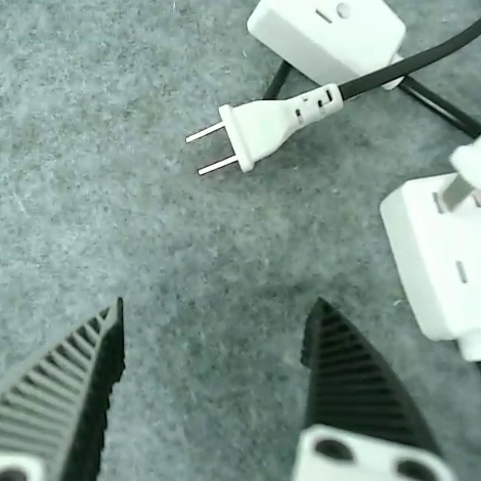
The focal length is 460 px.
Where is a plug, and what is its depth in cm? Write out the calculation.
Location: (337, 35)
Opposite edges: (256, 36), (403, 36)
Size in the image = 403 - 256 = 147 px
Physical size ~ 5.0 cm
Depth = focal length * physical size / size in the image = 460 * 5.0 / 147 = 15.6 cm
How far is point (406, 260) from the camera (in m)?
0.15
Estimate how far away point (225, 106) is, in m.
0.16
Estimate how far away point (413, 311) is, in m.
0.15
